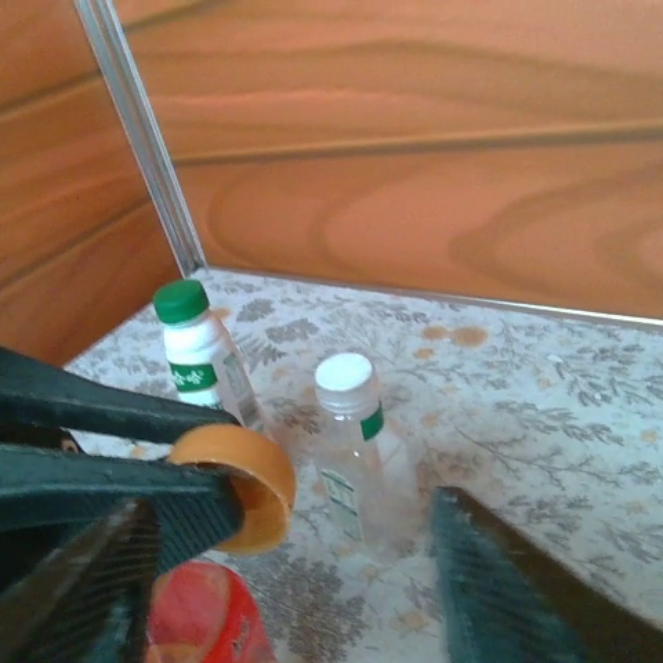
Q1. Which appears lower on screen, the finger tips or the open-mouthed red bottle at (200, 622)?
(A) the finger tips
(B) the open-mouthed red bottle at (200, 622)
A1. B

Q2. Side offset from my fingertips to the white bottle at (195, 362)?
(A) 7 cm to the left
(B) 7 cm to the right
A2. A

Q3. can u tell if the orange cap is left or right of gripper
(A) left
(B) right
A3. A

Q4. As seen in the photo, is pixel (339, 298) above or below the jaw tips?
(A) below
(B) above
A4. B

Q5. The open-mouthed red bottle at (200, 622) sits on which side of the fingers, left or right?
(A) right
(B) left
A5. B

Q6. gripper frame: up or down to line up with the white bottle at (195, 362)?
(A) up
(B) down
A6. B

